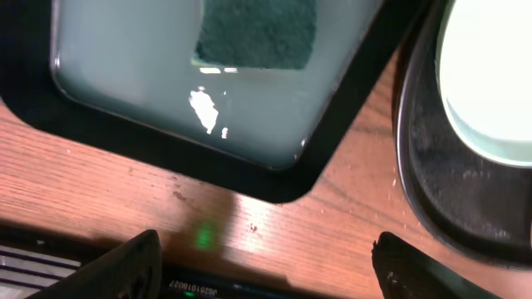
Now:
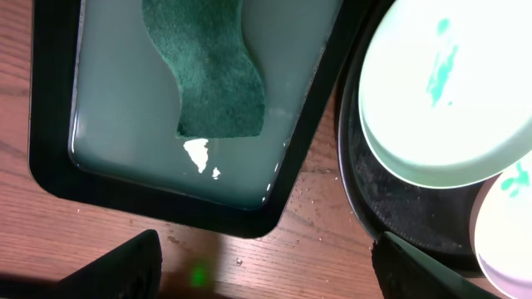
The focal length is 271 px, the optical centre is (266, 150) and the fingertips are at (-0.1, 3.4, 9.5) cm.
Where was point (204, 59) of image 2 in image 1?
out of view
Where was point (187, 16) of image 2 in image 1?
out of view
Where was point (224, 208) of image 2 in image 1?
[243, 164]
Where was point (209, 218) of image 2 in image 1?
[225, 175]
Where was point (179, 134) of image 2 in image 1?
[198, 57]
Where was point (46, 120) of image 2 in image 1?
[13, 18]
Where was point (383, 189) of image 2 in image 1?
[437, 160]
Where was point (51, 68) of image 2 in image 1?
out of view
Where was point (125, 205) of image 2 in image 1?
[123, 148]
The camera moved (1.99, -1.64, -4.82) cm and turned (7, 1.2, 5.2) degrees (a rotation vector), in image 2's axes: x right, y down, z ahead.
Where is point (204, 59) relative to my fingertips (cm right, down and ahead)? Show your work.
In image 1: out of view, so can't triangulate
Estimated depth ≈ 17.9 cm
Right of the camera = (x − centre x) × depth / focal length = (204 − 266) × 17.9 / 271 = -4.1 cm
Down from the camera = (y − centre y) × depth / focal length = (59 − 150) × 17.9 / 271 = -6.0 cm
Offset = (right, down, depth) − fingertips = (-4.1, -6.0, 17.9) − (-0.1, 3.4, 9.5) = (-4.0, -9.4, 8.4) cm
Would closing now pinch that exact spot? no
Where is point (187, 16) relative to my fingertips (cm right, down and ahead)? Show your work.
In image 1: out of view, so can't triangulate
Estimated depth ≈ 16.9 cm
Right of the camera = (x − centre x) × depth / focal length = (187 − 266) × 16.9 / 271 = -4.9 cm
Down from the camera = (y − centre y) × depth / focal length = (16 − 150) × 16.9 / 271 = -8.4 cm
Offset = (right, down, depth) − fingertips = (-4.9, -8.4, 16.9) − (-0.1, 3.4, 9.5) = (-4.8, -11.8, 7.4) cm
Would closing now pinch that exact spot? no
